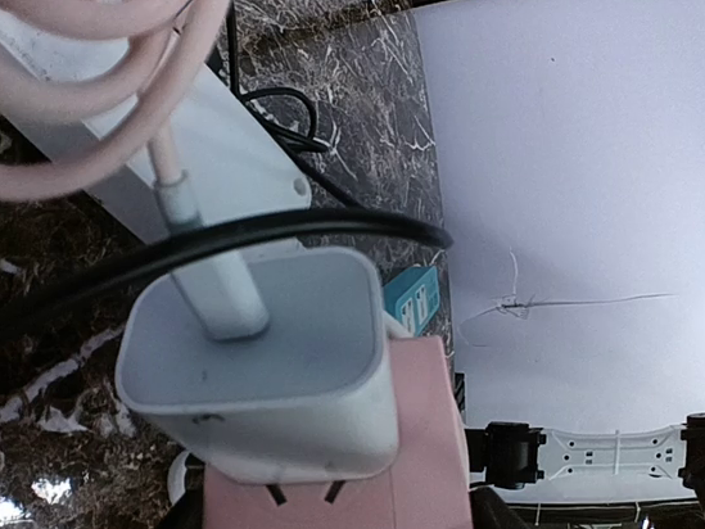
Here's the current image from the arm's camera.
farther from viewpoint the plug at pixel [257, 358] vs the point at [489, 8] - The point at [489, 8].
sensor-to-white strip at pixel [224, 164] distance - 12.9 cm.
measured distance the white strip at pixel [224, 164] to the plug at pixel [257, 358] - 8.5 cm.
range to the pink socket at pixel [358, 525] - 7.6 cm.
